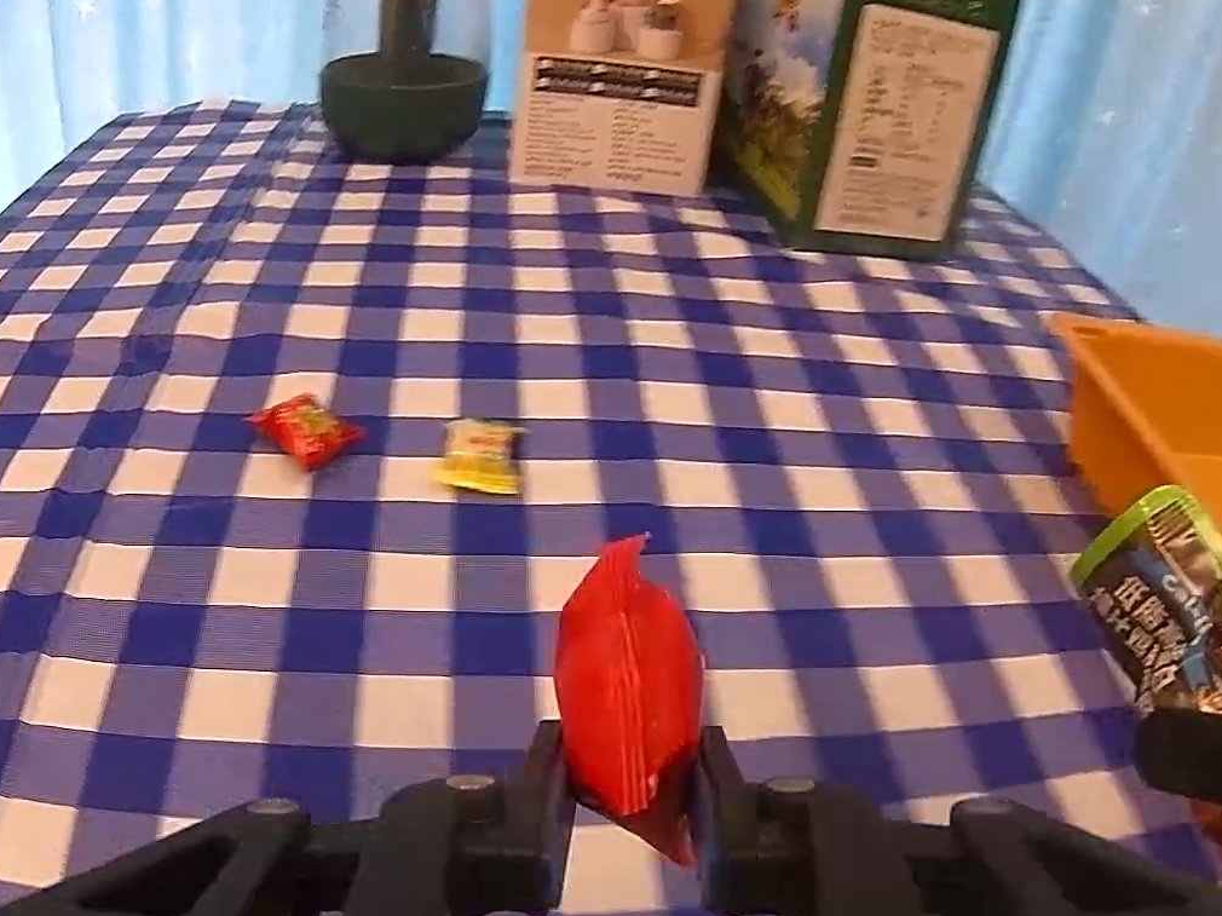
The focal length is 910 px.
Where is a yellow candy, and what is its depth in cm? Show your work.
Location: (482, 458)
Edge pixels: (442, 453), (515, 460)
Size in pixels = sqrt((515 - 442)^2 + (460 - 453)^2) = 73 px
Actual size ≈ 2.9 cm
Distance from the camera = focal length * actual size / size in pixels = 910 * 2.9 / 73 = 36.2 cm
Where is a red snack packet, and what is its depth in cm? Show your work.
Location: (627, 684)
Edge pixels: (555, 701), (704, 701)
Size in pixels = 704 - 555 = 149 px
Actual size ≈ 2.2 cm
Distance from the camera = focal length * actual size / size in pixels = 910 * 2.2 / 149 = 13.4 cm
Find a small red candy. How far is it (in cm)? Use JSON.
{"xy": [306, 427], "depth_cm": 33.8}
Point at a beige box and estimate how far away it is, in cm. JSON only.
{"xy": [630, 67], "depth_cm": 53.9}
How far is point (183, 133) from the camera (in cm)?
61.7
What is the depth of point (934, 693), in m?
0.303
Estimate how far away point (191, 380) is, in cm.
37.3
